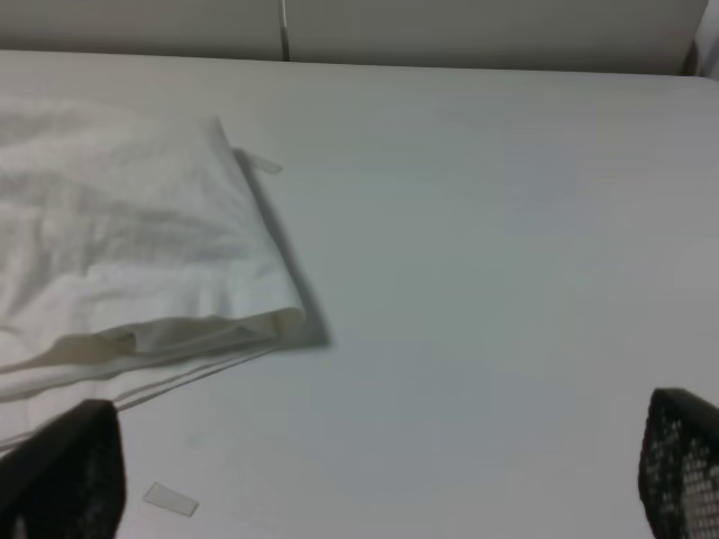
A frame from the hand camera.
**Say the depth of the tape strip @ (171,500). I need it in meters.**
0.341 m

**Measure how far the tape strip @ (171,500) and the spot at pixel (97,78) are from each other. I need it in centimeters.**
44.5 cm

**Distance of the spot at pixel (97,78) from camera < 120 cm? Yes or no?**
yes

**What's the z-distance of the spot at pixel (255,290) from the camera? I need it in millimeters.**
428 mm

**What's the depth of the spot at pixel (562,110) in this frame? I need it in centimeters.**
60.3 cm

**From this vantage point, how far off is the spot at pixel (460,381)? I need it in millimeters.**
391 mm

